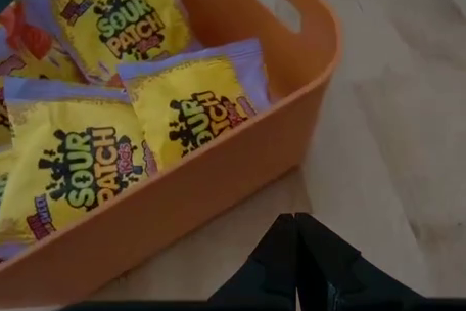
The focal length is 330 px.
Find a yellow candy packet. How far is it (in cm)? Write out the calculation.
Pixel: (83, 162)
Endpoints: (17, 158), (149, 163)
Size in pixels = √((149 - 17)² + (163 - 158)²) = 132 px
Real size ≈ 5.9 cm
Depth = focal length × real size / size in pixels = 330 × 5.9 / 132 = 14.8 cm
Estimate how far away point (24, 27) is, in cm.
17.9
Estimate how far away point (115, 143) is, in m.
0.150
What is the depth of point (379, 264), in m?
0.162
